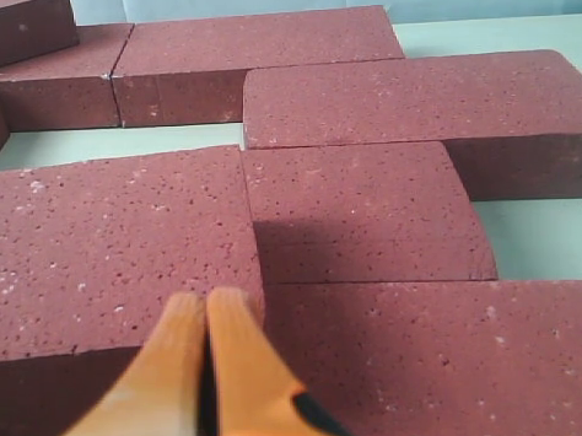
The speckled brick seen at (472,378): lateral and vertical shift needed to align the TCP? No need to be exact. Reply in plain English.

The move is 105 mm to the right and 89 mm down.

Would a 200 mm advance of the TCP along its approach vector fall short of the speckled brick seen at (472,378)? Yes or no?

no

